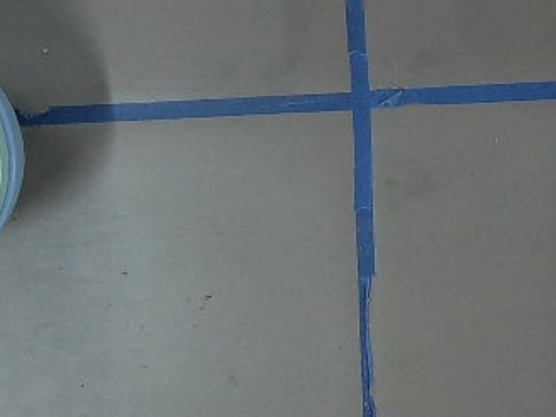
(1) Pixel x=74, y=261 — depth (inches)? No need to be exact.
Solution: From the lens, pixel x=74, y=261 is about 19 inches away.
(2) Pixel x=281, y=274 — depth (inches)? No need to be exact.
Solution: From the lens, pixel x=281, y=274 is about 18 inches away.
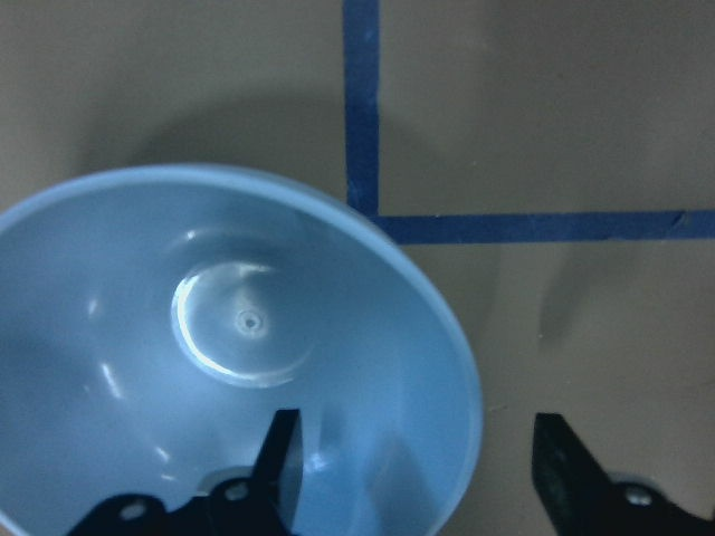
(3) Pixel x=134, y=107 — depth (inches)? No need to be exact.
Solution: From the lens, pixel x=134, y=107 is about 6 inches away.
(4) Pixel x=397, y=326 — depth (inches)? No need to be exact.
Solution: From the lens, pixel x=397, y=326 is about 6 inches away.
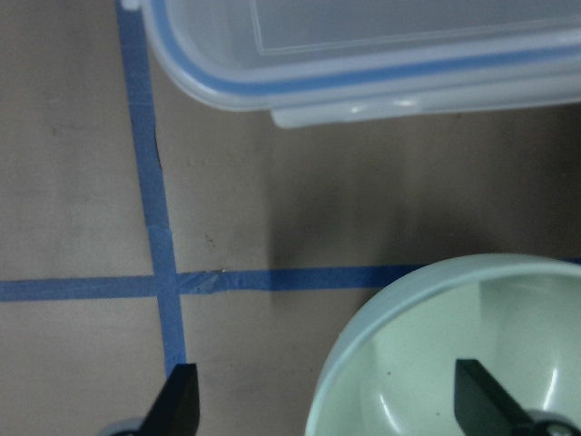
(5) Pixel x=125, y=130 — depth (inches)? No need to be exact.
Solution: From the lens, pixel x=125, y=130 is about 7 inches away.
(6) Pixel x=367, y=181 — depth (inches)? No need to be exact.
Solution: From the lens, pixel x=367, y=181 is about 7 inches away.
